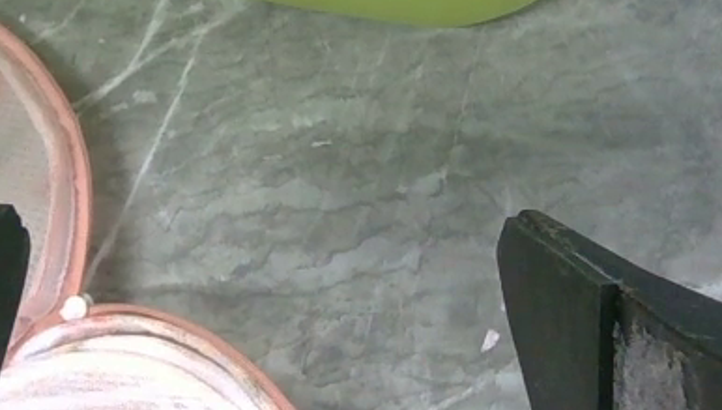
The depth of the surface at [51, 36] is 295 millimetres.
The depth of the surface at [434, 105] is 282 millimetres.
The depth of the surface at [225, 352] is 225 millimetres.
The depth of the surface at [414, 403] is 253 millimetres.
